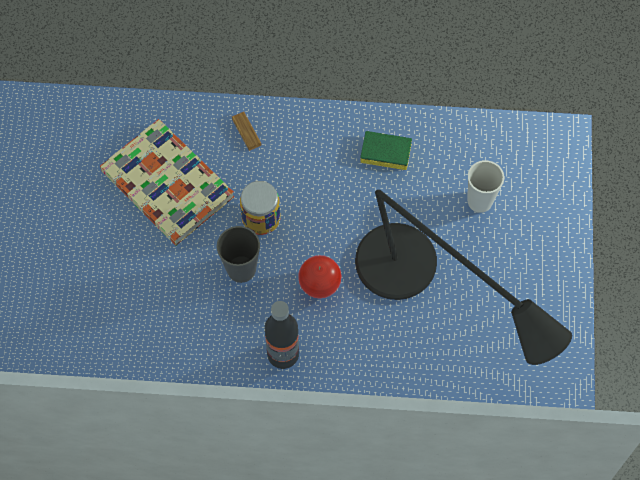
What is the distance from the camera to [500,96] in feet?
12.583

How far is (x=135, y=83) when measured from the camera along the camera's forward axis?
385.2 centimetres

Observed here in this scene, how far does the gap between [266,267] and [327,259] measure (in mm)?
135

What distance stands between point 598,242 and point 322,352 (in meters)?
1.300

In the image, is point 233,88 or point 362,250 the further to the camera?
point 233,88

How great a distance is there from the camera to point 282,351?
8.188ft

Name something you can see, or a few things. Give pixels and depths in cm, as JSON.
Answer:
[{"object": "cup", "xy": [484, 185], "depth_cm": 271.0}, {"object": "book", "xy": [167, 182], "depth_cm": 271.6}]

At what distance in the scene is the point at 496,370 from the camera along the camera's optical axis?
258.4 centimetres

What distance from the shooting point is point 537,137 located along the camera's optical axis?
2.782 m

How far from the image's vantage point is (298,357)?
8.498 ft

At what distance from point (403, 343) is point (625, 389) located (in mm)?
1092

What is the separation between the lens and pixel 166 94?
111.11 inches

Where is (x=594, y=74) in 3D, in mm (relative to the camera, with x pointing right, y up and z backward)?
(761, 459, -3863)

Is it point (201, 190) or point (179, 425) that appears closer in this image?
point (179, 425)

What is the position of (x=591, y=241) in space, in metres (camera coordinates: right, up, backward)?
(0.524, -0.003, -2.690)

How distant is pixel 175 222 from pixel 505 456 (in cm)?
79.3

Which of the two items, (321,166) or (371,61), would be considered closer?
(321,166)

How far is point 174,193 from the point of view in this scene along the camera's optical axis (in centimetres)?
270.6
